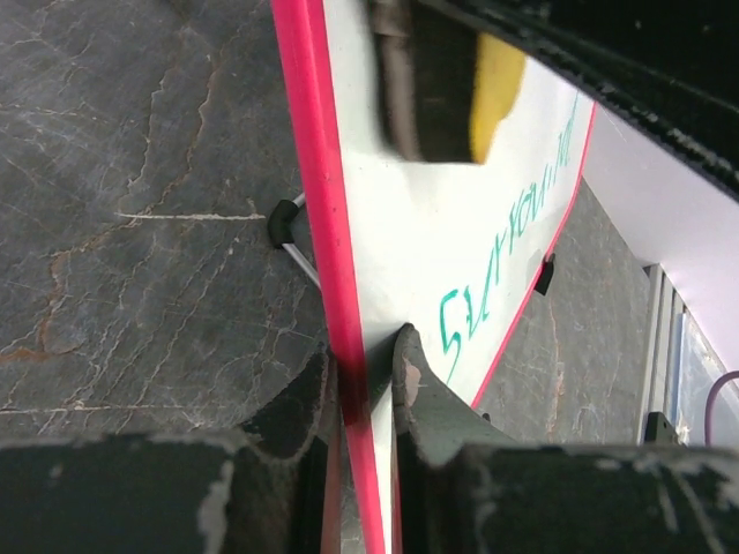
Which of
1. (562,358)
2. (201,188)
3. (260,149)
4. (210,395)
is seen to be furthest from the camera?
(562,358)

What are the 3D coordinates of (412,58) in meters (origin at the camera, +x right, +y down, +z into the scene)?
(0.008, -0.039, 0.089)

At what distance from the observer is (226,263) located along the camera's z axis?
0.756ft

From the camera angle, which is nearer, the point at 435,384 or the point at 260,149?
the point at 435,384

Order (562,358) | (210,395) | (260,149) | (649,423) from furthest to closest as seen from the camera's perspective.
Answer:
(649,423) > (562,358) > (260,149) > (210,395)

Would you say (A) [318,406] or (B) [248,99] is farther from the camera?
(B) [248,99]

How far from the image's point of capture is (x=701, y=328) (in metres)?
0.647

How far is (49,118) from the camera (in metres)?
0.197

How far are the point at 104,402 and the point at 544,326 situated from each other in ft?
1.052

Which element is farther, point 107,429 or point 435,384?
point 107,429

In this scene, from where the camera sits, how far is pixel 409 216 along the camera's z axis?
0.410ft

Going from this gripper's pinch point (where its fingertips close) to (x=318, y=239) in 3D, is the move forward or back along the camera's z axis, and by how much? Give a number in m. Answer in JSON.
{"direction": "back", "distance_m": 0.053}

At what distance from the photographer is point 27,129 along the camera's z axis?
190 millimetres

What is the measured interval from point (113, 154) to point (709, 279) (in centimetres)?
65.0

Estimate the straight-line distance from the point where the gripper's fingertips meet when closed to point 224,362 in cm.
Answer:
9.4

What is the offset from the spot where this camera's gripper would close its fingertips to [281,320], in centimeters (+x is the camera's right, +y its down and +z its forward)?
(-4.2, 0.2, 9.2)

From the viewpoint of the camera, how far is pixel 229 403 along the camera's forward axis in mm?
213

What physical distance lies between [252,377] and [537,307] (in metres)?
0.257

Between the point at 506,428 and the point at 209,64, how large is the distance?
0.926 ft

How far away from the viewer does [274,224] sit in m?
0.251

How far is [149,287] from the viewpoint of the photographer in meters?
0.204

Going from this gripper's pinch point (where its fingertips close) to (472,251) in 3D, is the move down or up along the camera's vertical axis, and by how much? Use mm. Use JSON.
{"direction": "up", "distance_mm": 29}

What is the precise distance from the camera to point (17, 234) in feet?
0.588

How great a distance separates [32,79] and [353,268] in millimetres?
176

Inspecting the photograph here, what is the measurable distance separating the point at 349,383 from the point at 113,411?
0.117 meters

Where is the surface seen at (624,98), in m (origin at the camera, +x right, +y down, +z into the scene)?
(0.035, -0.024, 0.067)

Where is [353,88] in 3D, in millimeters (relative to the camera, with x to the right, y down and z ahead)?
(-3, -33, 88)
